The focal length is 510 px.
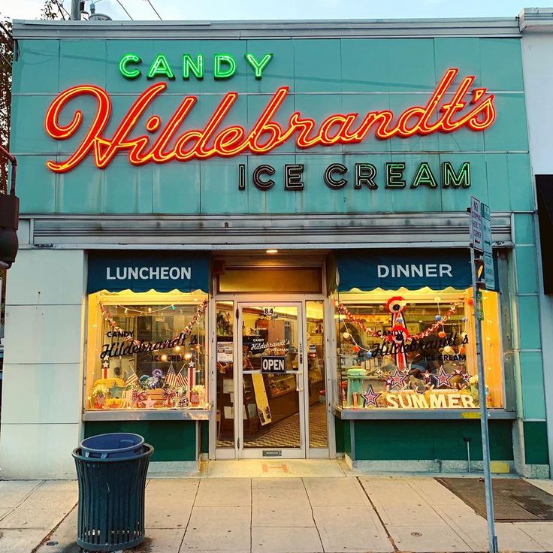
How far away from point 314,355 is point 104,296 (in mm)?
3450

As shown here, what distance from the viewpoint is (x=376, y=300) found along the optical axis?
7844 millimetres

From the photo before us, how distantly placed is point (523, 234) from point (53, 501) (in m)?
7.34

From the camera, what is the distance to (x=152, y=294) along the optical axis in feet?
25.3

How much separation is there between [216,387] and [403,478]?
3.13 metres

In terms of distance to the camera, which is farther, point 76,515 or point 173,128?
point 173,128

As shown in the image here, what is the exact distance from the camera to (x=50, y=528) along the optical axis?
5.37 metres

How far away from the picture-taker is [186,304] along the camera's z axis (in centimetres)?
779

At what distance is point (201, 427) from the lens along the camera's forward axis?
7930mm

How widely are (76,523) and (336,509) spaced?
2.89m

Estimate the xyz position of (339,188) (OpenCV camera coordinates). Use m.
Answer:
(0.94, -1.31, 7.59)

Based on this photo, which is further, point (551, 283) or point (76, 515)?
point (551, 283)

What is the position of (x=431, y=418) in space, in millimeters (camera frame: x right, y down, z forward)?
(2241, 2057, 7336)

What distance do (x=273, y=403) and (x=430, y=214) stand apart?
3846mm

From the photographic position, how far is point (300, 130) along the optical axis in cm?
766

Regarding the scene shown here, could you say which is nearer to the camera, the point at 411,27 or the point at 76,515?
the point at 76,515

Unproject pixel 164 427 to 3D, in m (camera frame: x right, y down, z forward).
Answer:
(-1.60, 2.17, 7.30)

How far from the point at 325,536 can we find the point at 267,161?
5.05 metres

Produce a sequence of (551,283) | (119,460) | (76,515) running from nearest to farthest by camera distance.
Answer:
(119,460)
(76,515)
(551,283)

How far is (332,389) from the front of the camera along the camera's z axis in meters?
8.18

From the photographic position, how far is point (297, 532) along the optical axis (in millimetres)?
5246

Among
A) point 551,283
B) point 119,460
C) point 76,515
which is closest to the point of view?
point 119,460

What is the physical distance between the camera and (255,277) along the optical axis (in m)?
8.48
